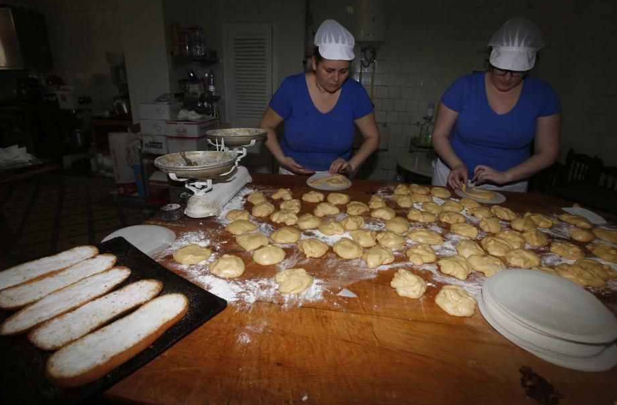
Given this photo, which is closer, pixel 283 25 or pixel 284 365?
pixel 284 365

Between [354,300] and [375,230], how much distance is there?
61 cm

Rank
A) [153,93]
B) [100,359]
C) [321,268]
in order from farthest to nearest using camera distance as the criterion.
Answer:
[153,93], [321,268], [100,359]

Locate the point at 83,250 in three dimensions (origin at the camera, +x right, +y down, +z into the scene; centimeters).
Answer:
(-95, 20, 136)

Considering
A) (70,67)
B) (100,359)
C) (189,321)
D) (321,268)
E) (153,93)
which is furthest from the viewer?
(70,67)

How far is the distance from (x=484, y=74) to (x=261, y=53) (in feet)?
12.9

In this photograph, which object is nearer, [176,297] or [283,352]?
[283,352]

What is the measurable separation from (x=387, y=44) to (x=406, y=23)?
15.6 inches

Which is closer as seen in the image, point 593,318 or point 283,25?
point 593,318

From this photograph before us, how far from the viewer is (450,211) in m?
1.88

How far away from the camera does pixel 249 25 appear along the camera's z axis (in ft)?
17.0

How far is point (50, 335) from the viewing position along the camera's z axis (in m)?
0.95

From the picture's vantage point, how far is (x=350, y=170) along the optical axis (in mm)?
2556

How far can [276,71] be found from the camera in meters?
5.30

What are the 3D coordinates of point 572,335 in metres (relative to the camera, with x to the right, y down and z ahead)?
(0.73, 0.37, 0.89)

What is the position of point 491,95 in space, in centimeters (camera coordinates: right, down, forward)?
(129, -75, 225)

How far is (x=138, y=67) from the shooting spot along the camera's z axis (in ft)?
16.0

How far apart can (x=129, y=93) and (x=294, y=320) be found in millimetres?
5509

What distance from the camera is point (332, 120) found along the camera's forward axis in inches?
100.0

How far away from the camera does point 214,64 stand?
560 cm

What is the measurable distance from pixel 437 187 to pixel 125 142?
15.2 ft

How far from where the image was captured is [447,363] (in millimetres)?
921

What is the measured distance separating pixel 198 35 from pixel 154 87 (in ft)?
3.46
